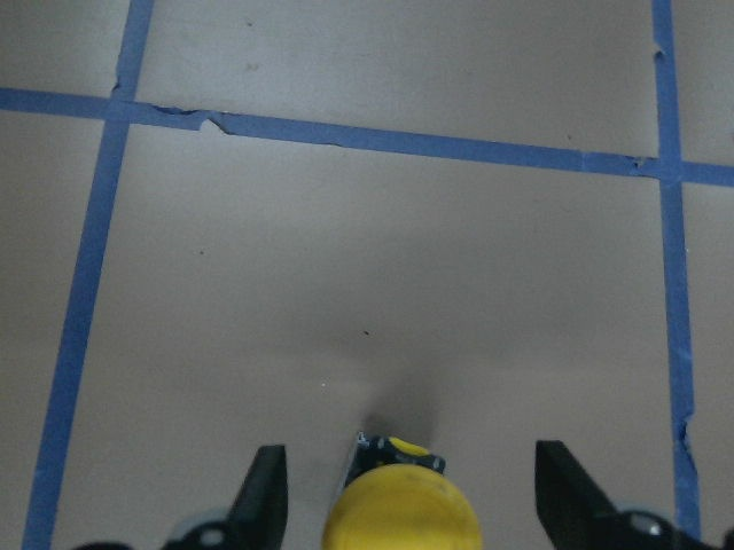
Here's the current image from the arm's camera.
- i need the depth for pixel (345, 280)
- 8.5 inches
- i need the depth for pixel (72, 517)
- 7.4 inches
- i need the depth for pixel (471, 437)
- 8.0 inches
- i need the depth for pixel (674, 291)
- 8.7 inches
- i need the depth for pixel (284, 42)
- 9.4 inches
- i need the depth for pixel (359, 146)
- 9.0 inches
